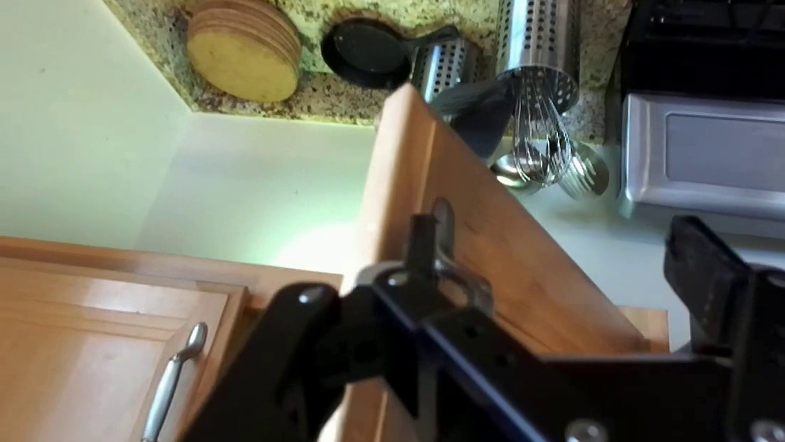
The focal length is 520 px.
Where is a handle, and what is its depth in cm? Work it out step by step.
Location: (444, 34)
Endpoints: (405, 47), (457, 29)
Size in pixels = √((457 - 405)² + (47 - 29)²) = 55 px
Physical size ≈ 9.5 cm
Distance = focal length × physical size / size in pixels = 520 × 9.5 / 55 = 89.8 cm
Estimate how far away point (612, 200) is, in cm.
85.7
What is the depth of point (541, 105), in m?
0.73
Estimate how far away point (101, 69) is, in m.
0.77
